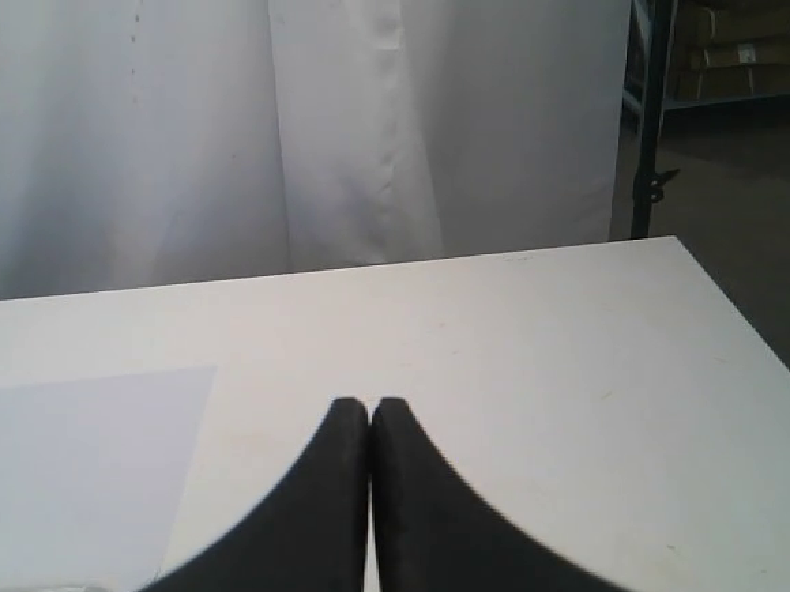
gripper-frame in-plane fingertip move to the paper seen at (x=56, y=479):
Left: 0.20 metres, then down: 0.20 metres.
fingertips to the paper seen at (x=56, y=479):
0.41 metres.
